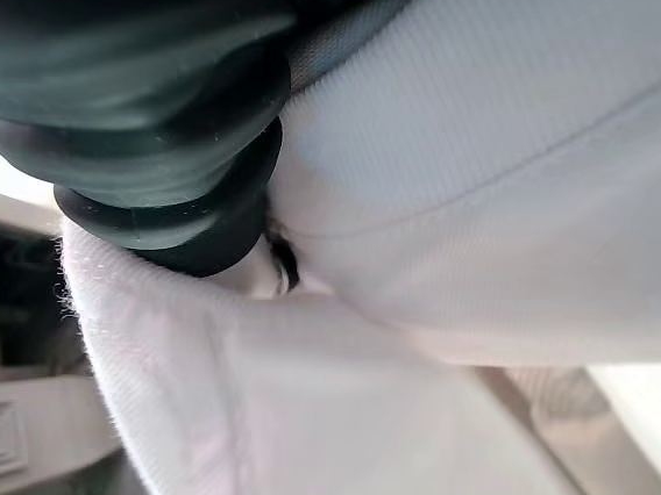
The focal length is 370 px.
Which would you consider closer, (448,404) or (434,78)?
(434,78)

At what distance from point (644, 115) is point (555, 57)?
1.8 cm

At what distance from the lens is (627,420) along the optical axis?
0.496 ft

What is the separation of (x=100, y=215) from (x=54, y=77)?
0.028 metres

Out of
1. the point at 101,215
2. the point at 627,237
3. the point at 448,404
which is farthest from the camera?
the point at 448,404

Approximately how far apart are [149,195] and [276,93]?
3.0 centimetres

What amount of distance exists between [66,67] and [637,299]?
0.413ft

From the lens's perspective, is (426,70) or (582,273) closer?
(426,70)

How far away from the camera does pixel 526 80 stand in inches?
2.75

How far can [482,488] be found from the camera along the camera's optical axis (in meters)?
0.136

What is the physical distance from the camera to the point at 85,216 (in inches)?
2.43

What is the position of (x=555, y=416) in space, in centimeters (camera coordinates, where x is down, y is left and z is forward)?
(6.7, -8.9, 14.8)

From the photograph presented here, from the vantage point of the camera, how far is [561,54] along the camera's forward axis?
71 mm

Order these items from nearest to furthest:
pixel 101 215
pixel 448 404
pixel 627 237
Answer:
1. pixel 101 215
2. pixel 627 237
3. pixel 448 404

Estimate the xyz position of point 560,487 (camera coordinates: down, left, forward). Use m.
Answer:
(0.098, -0.094, 0.152)

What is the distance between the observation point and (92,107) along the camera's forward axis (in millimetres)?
44

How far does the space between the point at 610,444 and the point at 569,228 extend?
12.0 centimetres

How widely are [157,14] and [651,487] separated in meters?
0.227

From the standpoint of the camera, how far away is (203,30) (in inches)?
1.71

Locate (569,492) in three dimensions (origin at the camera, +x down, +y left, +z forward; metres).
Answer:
(0.104, -0.101, 0.157)

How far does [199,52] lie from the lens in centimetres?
4.6

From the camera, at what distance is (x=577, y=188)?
80mm

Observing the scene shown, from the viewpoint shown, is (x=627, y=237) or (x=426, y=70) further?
(x=627, y=237)
